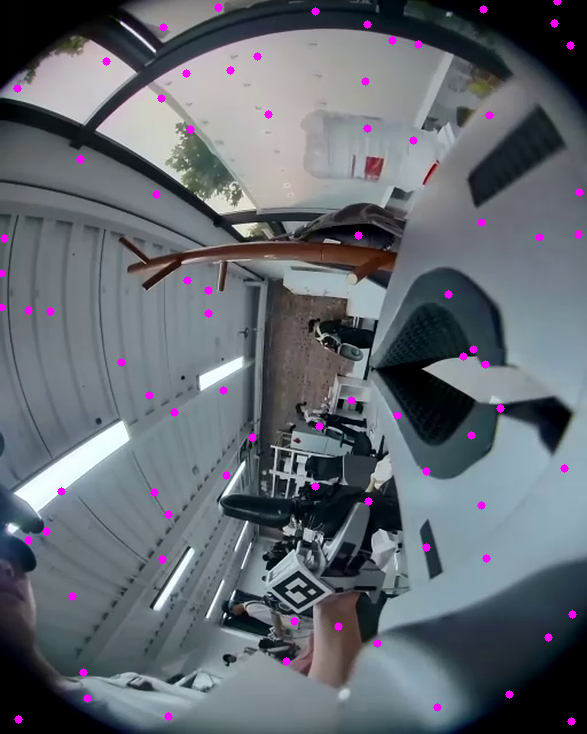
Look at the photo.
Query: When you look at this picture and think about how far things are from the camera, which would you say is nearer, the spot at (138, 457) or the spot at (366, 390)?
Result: the spot at (138, 457)
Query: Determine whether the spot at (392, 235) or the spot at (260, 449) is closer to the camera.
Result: the spot at (392, 235)
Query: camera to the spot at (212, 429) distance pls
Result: 2.91 m
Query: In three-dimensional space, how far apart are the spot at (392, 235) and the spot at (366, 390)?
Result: 3.62 m
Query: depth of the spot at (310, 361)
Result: 3.91 m
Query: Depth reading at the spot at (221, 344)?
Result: 2.95 m
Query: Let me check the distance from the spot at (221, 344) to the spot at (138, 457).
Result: 2.11 m
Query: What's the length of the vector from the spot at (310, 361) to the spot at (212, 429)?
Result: 2.46 m
